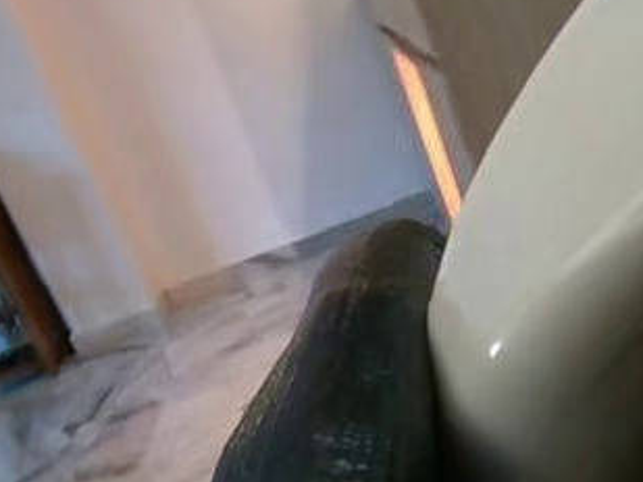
1. How far away does point (x=404, y=370) sit from the point where this was shot?
about 6.3 cm
2. Please tell me the depth of point (x=396, y=293) as seen from the camera.
about 7.0 cm
3. what is distance of point (x=483, y=283) to the camera
about 6.1 cm
4. is point (x=438, y=277) closer than 4 cm to the camera
no
